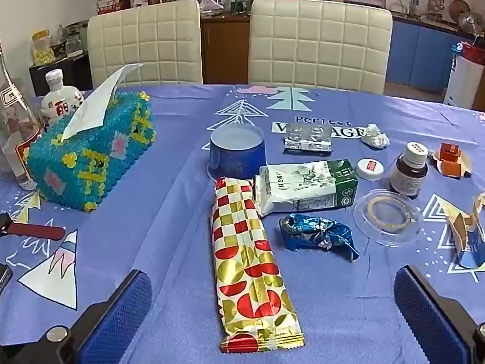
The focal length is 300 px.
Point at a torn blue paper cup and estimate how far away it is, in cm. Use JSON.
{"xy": [470, 238], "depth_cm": 30.5}
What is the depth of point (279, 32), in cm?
75.6
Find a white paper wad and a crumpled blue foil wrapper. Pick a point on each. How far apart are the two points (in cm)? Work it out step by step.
White paper wad: at (375, 137), depth ≈ 46.4 cm
Crumpled blue foil wrapper: at (319, 237), depth ≈ 29.8 cm
Offset in the image plane ≈ 17.7 cm
Depth offset = 46.4 - 29.8 = 16.6 cm
Distance = √(offset in the image plane² + depth offset²) = √(17.7² + 16.6²) = 24.3 cm
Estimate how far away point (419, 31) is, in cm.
260.5
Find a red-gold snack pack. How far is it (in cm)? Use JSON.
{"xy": [250, 267], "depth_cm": 26.7}
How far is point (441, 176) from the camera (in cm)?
41.8
